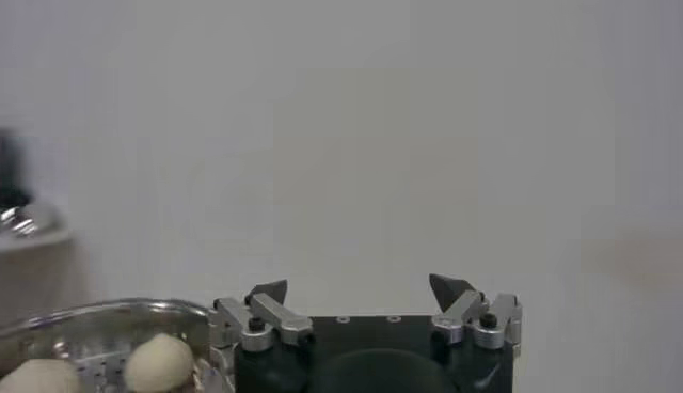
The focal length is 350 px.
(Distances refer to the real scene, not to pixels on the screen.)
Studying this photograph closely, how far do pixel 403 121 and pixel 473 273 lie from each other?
24.0 centimetres

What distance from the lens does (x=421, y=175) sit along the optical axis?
0.512 m

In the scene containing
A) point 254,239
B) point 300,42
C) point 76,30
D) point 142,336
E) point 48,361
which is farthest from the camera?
point 76,30

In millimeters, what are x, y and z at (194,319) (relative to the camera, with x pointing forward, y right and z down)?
(470, -201, 157)

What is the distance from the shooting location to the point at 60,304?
0.920 m

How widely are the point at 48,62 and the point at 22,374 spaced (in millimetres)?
756

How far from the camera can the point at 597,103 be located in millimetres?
415

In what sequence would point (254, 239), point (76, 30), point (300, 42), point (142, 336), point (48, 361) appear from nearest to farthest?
point (48, 361), point (142, 336), point (300, 42), point (254, 239), point (76, 30)

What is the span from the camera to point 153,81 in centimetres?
70.8

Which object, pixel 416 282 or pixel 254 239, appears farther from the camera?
pixel 254 239

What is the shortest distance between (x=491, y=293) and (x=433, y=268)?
0.085 m

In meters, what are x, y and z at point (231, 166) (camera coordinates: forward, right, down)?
(0.652, -0.211, -0.069)

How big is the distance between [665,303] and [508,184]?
8.79 inches

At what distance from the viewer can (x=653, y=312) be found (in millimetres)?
418

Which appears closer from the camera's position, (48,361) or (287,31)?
(48,361)

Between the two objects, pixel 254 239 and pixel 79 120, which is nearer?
pixel 254 239

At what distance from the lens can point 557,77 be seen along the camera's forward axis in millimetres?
429

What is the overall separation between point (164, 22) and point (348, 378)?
780mm

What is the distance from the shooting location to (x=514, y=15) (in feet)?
1.439

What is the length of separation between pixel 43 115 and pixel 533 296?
3.649ft

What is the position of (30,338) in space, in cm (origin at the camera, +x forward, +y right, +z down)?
(42.7, -38.5, 16.5)

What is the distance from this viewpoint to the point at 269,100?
1.988 feet

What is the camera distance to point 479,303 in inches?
6.90
